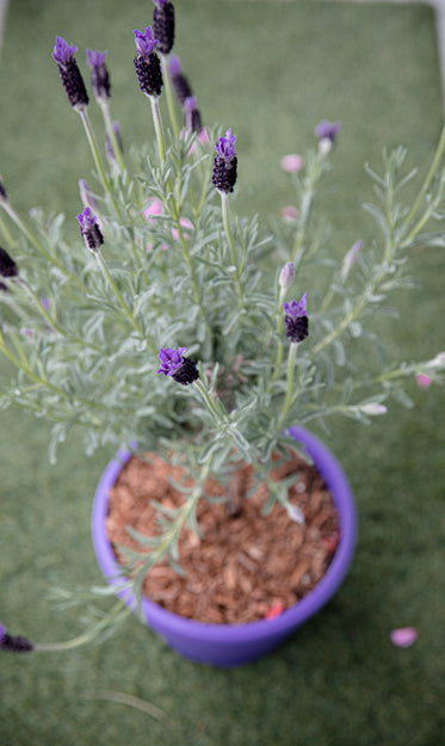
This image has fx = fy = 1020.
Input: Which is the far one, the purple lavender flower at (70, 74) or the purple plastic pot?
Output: The purple plastic pot lies farther out.
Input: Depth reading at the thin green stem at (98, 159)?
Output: It's roughly 57 cm from the lens.
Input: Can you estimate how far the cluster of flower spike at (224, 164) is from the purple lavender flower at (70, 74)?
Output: Looks like 11 cm.
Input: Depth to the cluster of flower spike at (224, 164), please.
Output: It's about 52 cm away.
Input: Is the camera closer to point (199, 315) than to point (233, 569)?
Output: Yes.
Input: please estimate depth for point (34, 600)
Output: Point (34, 600) sits about 93 cm away.
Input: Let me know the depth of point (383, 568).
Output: Point (383, 568) sits about 94 cm away.
